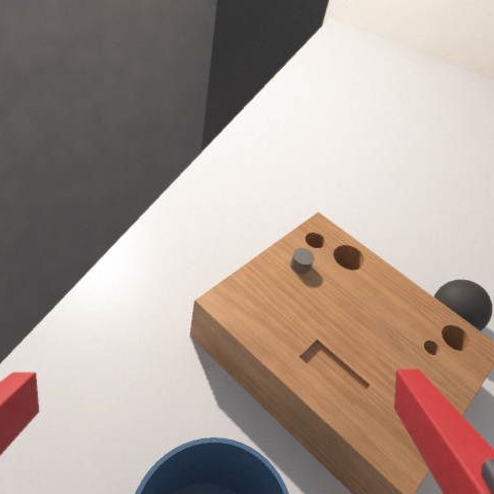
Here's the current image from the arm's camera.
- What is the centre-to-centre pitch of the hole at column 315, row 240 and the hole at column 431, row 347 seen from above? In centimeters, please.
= 14
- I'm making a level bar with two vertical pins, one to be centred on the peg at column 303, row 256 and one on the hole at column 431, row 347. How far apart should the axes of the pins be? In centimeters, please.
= 13
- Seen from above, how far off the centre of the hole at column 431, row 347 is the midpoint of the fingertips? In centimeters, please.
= 25
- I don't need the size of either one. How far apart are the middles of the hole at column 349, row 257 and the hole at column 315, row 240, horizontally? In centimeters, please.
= 4
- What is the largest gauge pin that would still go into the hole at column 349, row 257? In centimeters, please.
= 3
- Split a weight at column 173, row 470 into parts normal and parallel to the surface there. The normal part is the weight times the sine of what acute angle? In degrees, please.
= 2
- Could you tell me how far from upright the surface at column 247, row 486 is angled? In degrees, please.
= 4
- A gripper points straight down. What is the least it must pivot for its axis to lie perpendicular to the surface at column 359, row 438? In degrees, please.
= 0
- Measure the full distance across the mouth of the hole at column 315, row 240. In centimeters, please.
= 2
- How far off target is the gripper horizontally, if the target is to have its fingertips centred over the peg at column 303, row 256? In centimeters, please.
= 24
